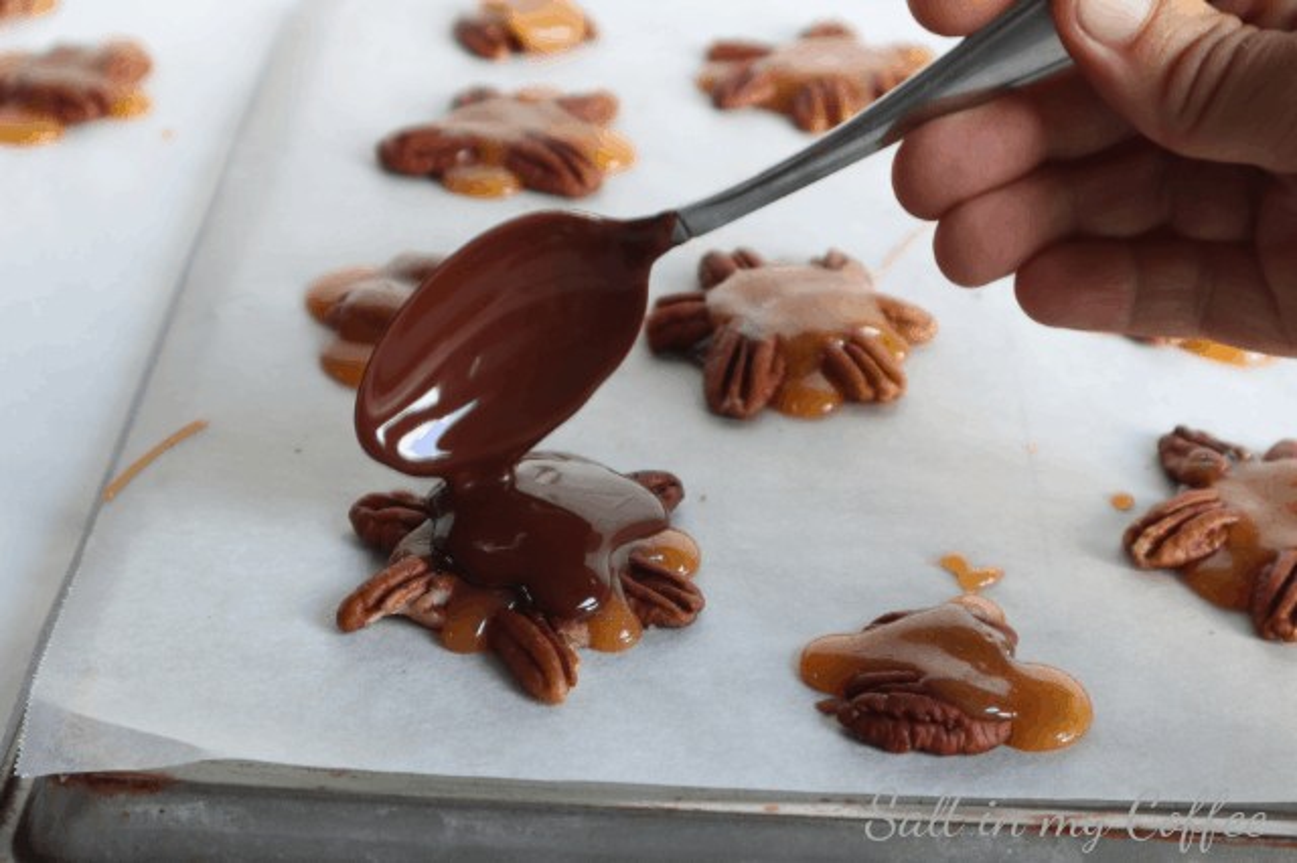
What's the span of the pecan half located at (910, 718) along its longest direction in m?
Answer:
0.031 meters
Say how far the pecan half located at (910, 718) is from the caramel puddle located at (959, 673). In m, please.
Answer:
0.013 meters
